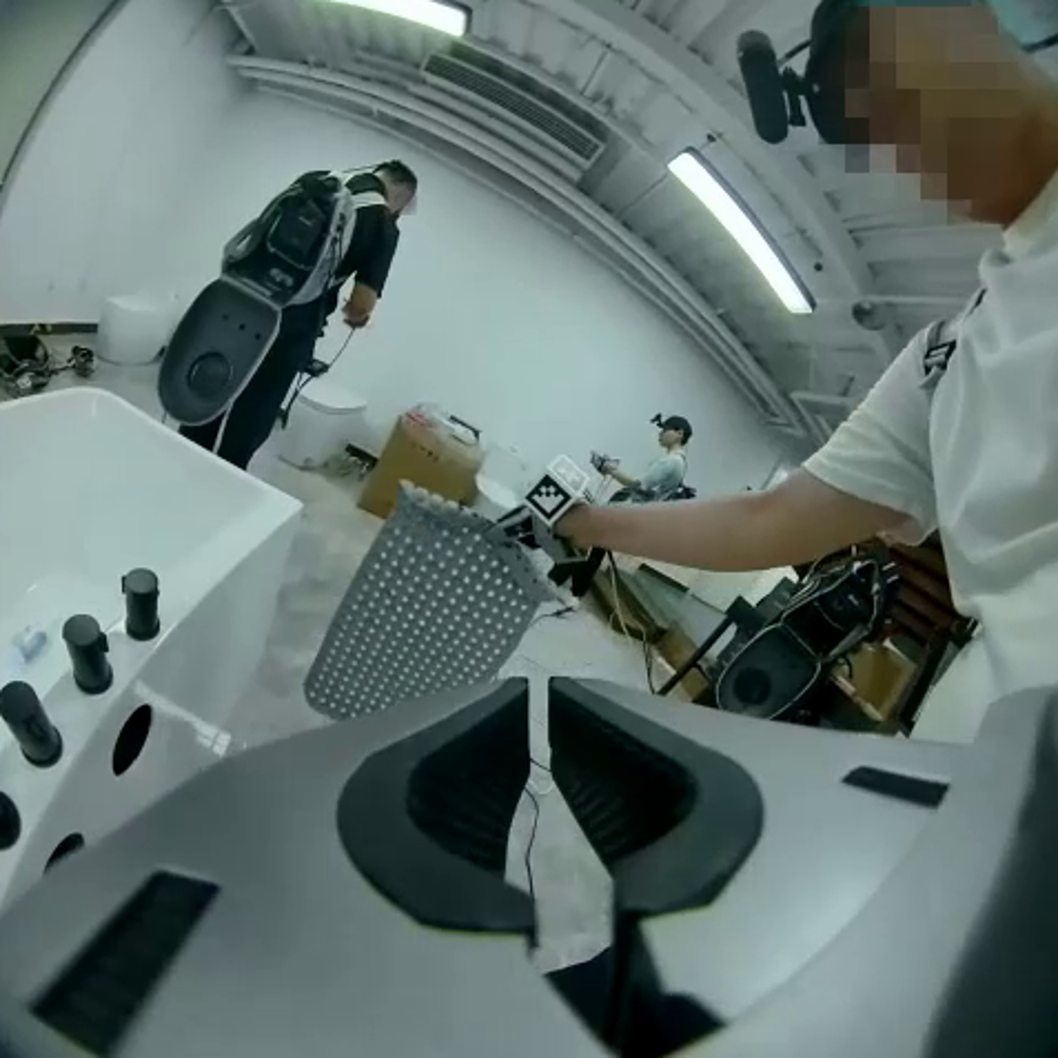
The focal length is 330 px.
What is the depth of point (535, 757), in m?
1.112
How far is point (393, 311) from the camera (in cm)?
214.3
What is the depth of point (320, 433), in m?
1.875
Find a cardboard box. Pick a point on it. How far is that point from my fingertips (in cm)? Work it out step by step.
Where the fingertips would meet: at (561, 676), depth: about 11.0 cm
Cardboard box: at (429, 455), depth: about 191.3 cm
Forward = object depth - fingertip depth = 191.3 - 11.0 = 180.3 cm
Right of the fingertips: about -65.2 cm
Down from the fingertips: about -44.9 cm
Straight-line distance = sqrt(forward^2 + right^2 + down^2) = sqrt(180.3^2 + (-65.2)^2 + (-44.9)^2) = 196.9 cm
